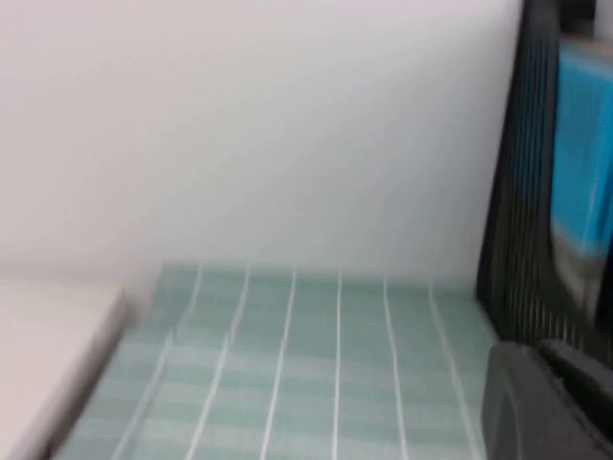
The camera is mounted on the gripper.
Input: What's the camera depth reading for pixel column 415, row 388?
A. 47.0 cm
B. 31.5 cm
Output: A. 47.0 cm
Input: What's the depth of pixel column 174, row 28 in this frame?
A. 26.3 cm
B. 214.8 cm
C. 106.7 cm
D. 52.9 cm
Output: D. 52.9 cm
Input: How much extra distance from the camera does pixel column 523, row 87 have compared with pixel column 131, row 420?
A. 13.6 cm
B. 4.5 cm
C. 7.9 cm
Output: C. 7.9 cm
Input: I want to know how far pixel column 131, row 420 is from pixel column 284, row 250.
A. 82.3 cm
B. 147.7 cm
C. 45.9 cm
D. 25.6 cm
Output: D. 25.6 cm
Input: how far is it pixel column 415, row 388 to pixel column 523, row 87
A. 38.6 cm
B. 26.9 cm
Output: B. 26.9 cm
Input: At what distance from the camera does pixel column 174, row 116 appear?
A. 56.4 cm
B. 119.1 cm
Output: A. 56.4 cm
Input: Is pixel column 204, row 400 or pixel column 284, row 250 the nearer one?
A. pixel column 204, row 400
B. pixel column 284, row 250
Output: A. pixel column 204, row 400
